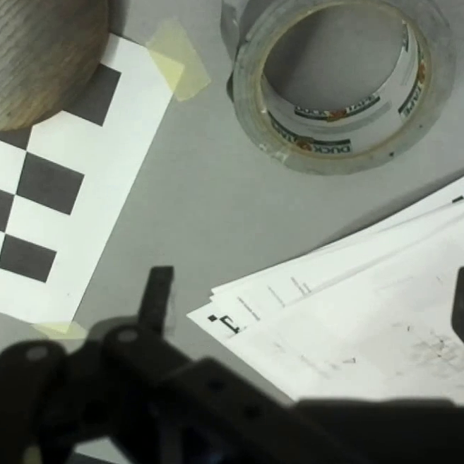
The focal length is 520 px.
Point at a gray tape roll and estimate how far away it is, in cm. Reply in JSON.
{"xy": [308, 137], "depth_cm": 28.0}
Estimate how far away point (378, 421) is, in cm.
9.1
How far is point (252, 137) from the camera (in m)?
0.264
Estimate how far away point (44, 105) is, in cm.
29.7
